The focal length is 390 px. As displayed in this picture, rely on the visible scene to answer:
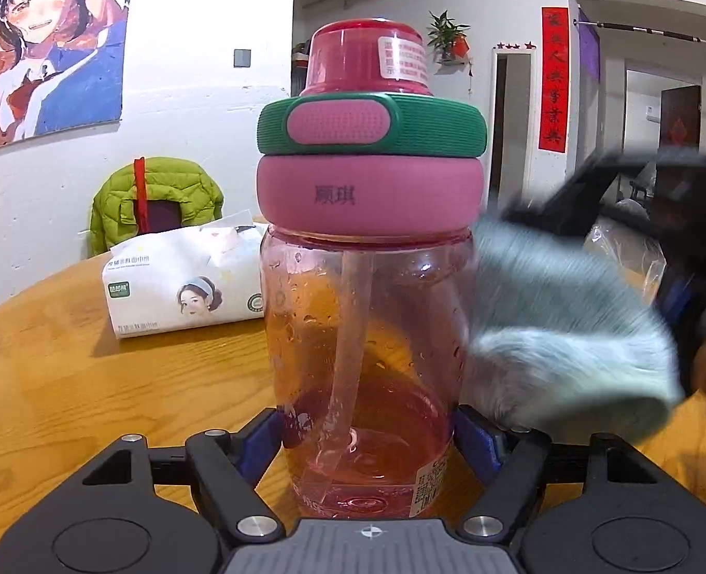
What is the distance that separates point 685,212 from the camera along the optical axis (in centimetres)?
10.7

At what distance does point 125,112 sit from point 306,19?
3.124 meters

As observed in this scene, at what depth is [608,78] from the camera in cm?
261.6

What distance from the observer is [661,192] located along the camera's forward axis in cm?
11.0

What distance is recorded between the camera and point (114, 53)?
107.0 cm

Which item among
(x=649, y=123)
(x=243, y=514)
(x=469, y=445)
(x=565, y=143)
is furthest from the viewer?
(x=649, y=123)

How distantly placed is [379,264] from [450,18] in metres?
3.234

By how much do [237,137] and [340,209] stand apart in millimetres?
1723

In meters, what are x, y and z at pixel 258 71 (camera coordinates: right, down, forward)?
(-0.448, -1.009, 1.556)

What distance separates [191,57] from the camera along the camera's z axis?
1312mm

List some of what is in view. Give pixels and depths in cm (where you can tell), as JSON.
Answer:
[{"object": "clear bag", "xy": [622, 252]}, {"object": "towel", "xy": [560, 330]}, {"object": "bottle", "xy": [368, 330], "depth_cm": 9.7}, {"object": "tissue pack", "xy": [181, 282], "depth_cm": 30.1}, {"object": "wooden table", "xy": [57, 371], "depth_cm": 25.0}]

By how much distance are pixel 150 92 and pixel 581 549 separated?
1.697m

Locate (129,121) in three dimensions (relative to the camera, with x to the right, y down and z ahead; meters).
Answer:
(-0.880, -0.668, 1.225)

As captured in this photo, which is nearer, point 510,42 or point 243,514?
point 243,514

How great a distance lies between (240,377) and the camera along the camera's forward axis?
0.257 m

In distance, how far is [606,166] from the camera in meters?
0.117

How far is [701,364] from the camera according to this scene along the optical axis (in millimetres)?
107

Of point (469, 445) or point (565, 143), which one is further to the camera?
point (565, 143)
